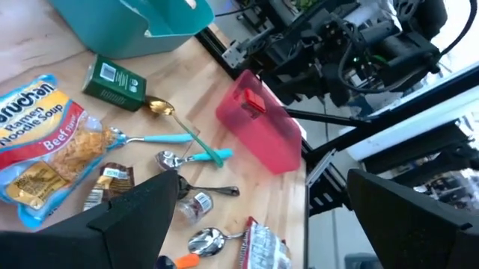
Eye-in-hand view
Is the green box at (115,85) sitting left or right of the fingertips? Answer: left
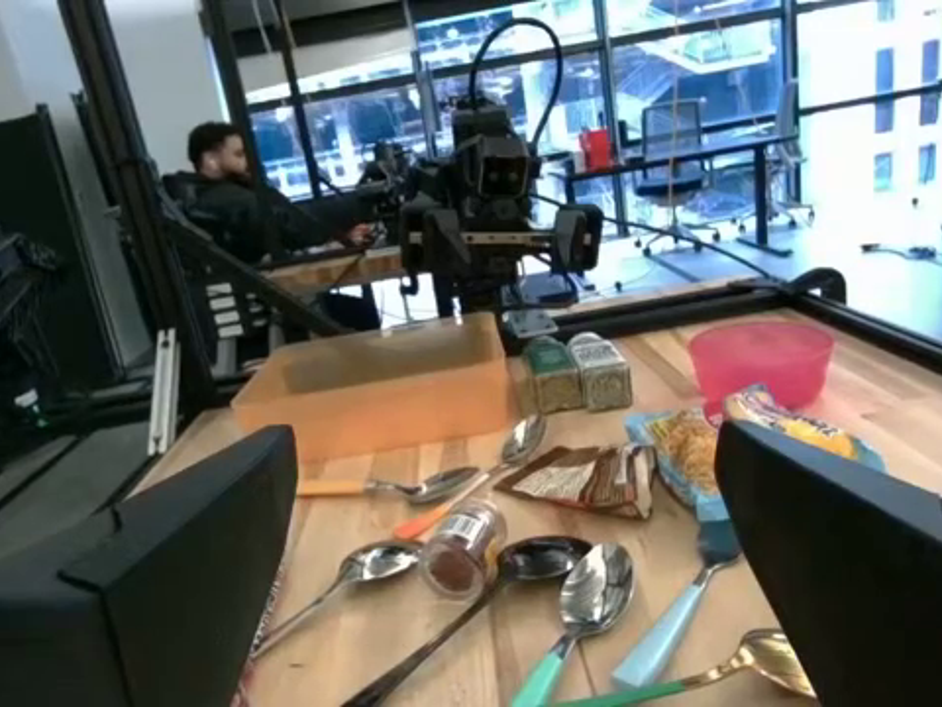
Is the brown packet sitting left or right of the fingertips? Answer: right
